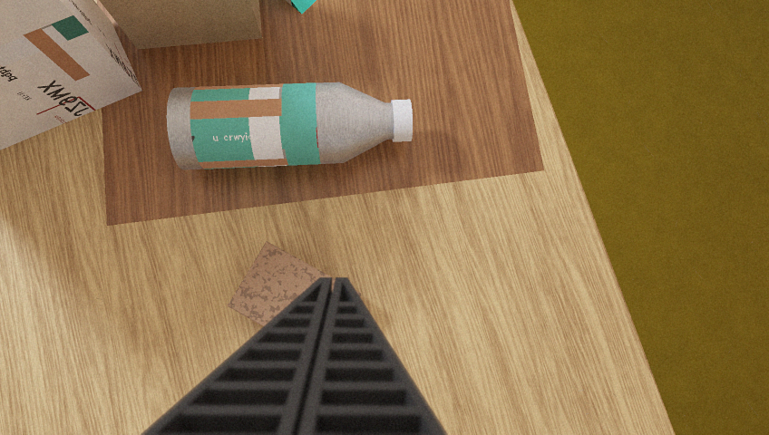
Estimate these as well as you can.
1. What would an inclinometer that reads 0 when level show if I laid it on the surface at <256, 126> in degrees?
22
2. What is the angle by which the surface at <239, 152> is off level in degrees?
58
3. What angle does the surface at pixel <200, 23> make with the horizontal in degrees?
90
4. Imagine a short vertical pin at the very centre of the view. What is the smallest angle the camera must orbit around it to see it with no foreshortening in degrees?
78
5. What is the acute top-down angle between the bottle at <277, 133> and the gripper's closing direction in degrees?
4
